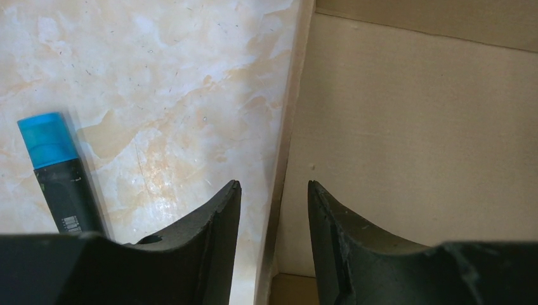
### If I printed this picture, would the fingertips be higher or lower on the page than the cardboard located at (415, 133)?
lower

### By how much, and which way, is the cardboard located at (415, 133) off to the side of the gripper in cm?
9.7 cm to the right

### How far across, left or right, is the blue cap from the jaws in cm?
14.5 cm to the left

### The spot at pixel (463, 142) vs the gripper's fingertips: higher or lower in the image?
higher

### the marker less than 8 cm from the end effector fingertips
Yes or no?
no

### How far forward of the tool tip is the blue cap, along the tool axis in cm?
3.9 cm

